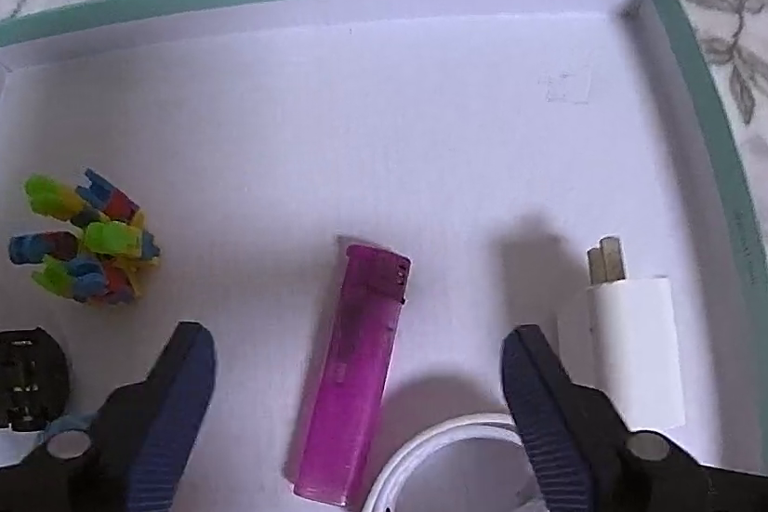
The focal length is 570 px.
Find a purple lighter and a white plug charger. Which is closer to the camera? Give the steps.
Purple lighter: at (352, 364), depth ≈ 16.5 cm
White plug charger: at (631, 336), depth ≈ 13.2 cm
Depths: 13.2 < 16.5
Answer: white plug charger
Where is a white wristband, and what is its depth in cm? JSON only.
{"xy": [464, 494], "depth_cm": 15.6}
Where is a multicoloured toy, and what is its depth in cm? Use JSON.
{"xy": [87, 239], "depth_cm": 15.1}
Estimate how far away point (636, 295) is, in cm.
13.5
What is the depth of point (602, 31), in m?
0.217
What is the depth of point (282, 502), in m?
0.158
